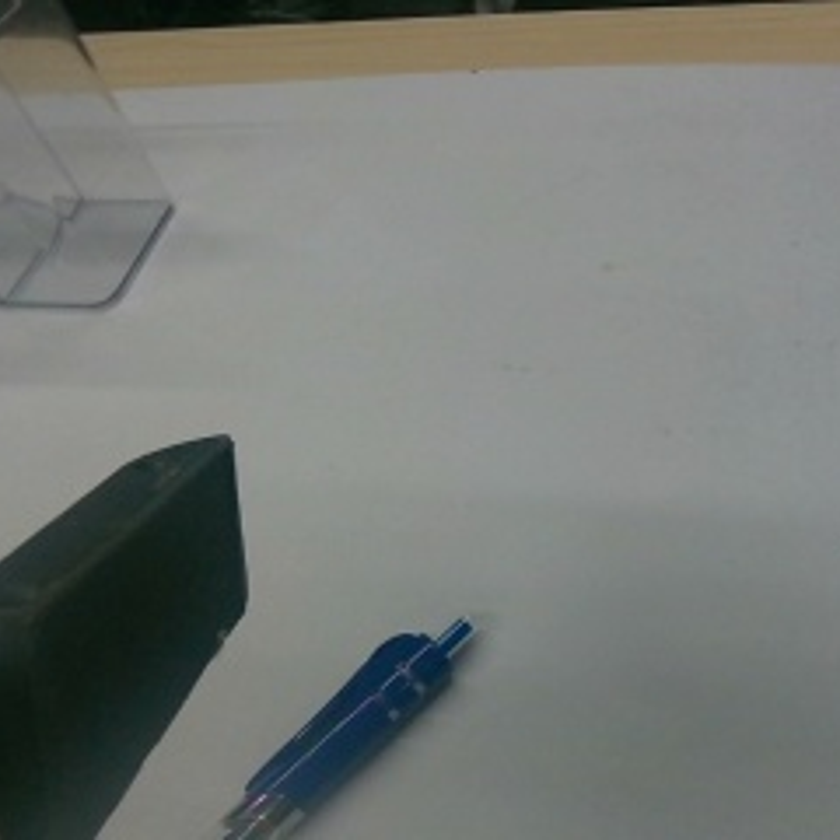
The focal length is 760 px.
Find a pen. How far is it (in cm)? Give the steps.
Location: (400, 677)
Opposite edges: (322, 707), (369, 754)
Size in pixels = sqrt((369 - 322)^2 + (754 - 707)^2) = 66 px
Real size ≈ 1.4 cm
Depth = focal length * real size / size in pixels = 760 * 1.4 / 66 = 16.1 cm
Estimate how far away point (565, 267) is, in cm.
25.2
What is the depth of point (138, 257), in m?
0.28
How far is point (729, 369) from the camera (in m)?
0.22
